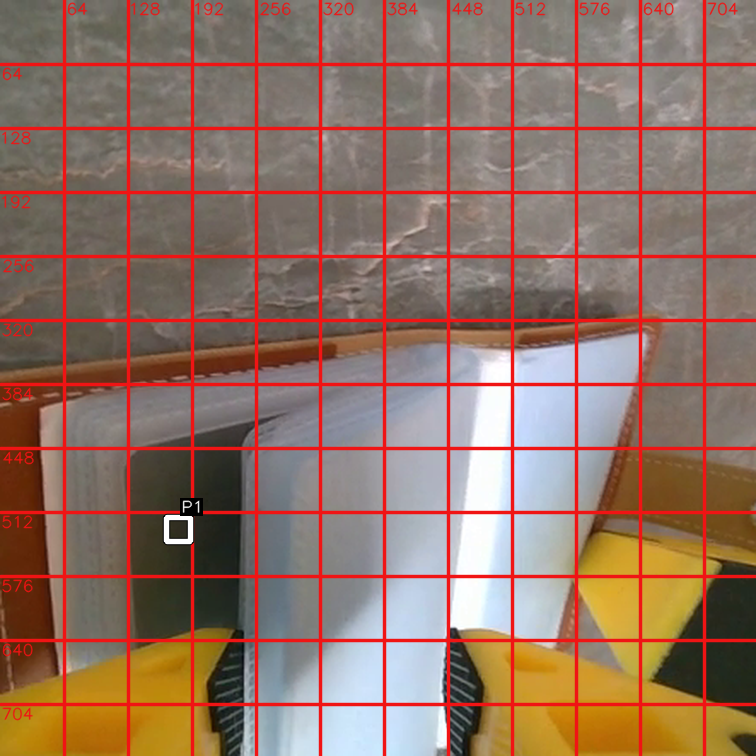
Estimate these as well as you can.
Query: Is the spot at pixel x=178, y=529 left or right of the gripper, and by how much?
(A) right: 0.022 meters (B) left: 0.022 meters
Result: B
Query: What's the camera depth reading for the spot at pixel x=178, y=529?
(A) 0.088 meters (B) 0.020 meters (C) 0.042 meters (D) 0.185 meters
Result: A
